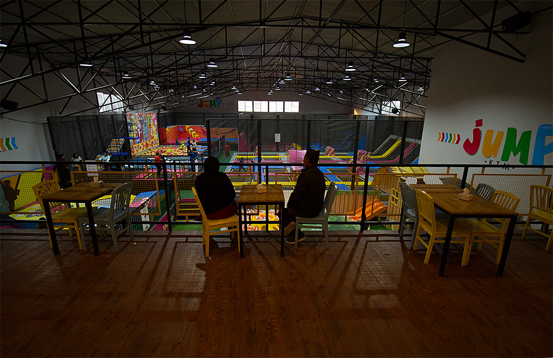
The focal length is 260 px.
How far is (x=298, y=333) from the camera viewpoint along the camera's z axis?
6.35ft

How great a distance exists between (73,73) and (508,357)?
15.8m

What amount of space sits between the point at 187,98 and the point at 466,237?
2374cm

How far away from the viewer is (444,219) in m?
2.97

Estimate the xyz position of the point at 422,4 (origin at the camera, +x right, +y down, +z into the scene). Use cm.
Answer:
(340, -405, 602)

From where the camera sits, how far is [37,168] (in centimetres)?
970

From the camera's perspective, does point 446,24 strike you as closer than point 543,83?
No

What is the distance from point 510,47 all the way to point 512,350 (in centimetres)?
641

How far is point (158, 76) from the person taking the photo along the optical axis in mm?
12305

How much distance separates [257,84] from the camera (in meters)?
19.9

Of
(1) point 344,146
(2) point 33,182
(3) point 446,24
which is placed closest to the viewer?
(2) point 33,182

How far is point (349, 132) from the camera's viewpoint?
39.4ft

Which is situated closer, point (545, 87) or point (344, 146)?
point (545, 87)

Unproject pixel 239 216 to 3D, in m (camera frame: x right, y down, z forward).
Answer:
(-0.40, 0.40, 2.81)

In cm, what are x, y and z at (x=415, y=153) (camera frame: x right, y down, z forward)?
(721, -134, 1348)

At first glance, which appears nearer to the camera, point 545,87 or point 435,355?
point 435,355

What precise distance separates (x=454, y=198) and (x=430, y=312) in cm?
133

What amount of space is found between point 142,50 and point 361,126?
10280mm

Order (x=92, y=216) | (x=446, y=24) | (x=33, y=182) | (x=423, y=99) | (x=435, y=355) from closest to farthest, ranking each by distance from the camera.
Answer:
(x=435, y=355)
(x=92, y=216)
(x=33, y=182)
(x=446, y=24)
(x=423, y=99)

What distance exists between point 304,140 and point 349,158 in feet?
10.3

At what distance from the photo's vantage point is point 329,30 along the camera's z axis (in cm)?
912

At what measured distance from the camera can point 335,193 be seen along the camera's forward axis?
2949mm

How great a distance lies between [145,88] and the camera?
20328mm
